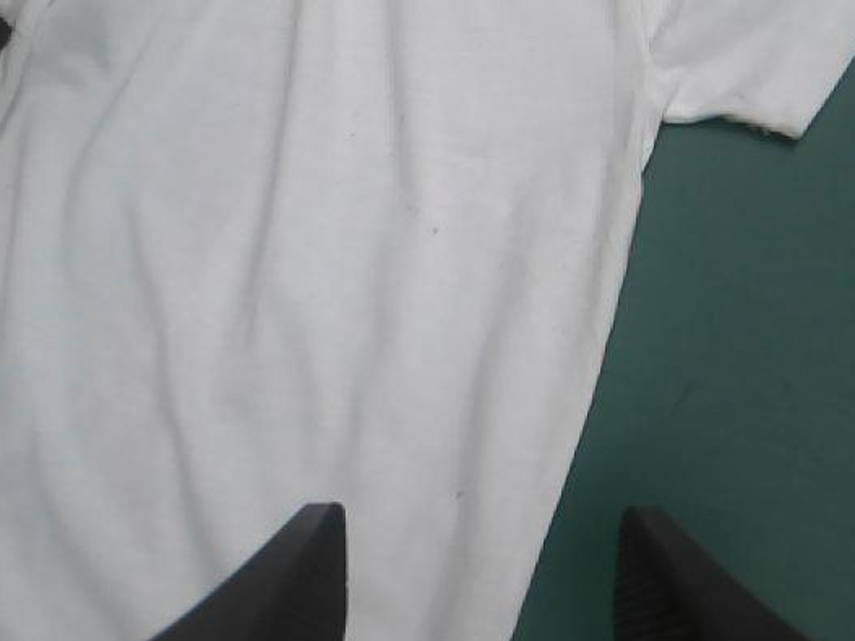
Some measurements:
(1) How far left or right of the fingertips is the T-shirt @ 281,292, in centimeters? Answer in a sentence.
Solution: The arm's lateral step to align the jaws with the T-shirt @ 281,292 is 8.3 cm to the left.
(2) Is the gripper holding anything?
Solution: No, its fingers are apart with nothing gripped between them.
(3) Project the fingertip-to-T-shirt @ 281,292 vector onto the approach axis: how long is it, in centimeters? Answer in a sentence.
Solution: Along where the gripper points, the separation between its tips and the T-shirt @ 281,292 is 22.4 cm.
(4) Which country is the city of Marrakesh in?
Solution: Morocco
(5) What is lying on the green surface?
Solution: A white short-sleeved shirt
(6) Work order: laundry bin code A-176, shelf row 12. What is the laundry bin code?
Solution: The laundry bin code is A-176.
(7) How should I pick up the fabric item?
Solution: Pinch a fold or an edge of the cloth gently and lift it slowly so it doesn't snag or stretch.
